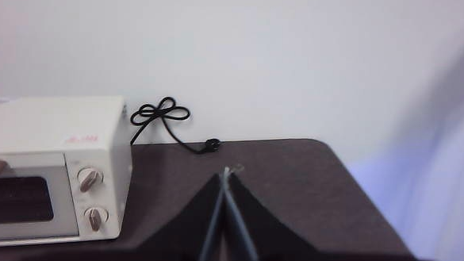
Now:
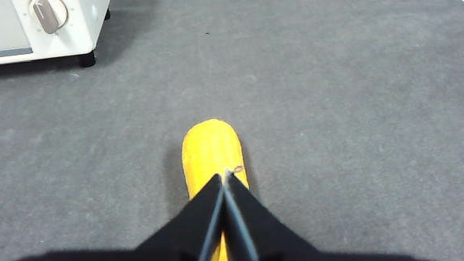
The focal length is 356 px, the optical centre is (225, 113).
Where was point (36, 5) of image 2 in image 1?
[90, 216]
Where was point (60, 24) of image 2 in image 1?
[102, 223]
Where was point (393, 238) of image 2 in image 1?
out of view
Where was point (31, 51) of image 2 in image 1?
[78, 235]
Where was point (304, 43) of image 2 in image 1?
hidden
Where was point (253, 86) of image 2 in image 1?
out of view
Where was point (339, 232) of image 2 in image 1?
out of view
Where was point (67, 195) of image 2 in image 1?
out of view
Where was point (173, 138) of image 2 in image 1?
out of view
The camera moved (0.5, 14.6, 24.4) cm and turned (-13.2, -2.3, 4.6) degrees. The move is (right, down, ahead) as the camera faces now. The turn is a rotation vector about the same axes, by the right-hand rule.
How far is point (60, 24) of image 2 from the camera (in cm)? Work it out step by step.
Match in image 1: (102, 223)
Lens distortion: small
Without the rotation = (102, 223) rotated by (13.2, 2.3, -4.6) degrees = (128, 145)
Parallax in y = 145 - 24 = 121 px
Pixels from centre = 145 - 113 = 32 px
Depth = (focal length · move down - pixels from centre · move ahead) / parallax = (356 · 14.6 - 32 · 24.4) / 121 = (5197.6 - 780.8) / 121 = 4416.8 / 121 = 36.5 cm
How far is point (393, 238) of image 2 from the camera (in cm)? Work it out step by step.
Match in image 1: out of view, so can't triangulate
Depth by eye ≈ 23.5 cm
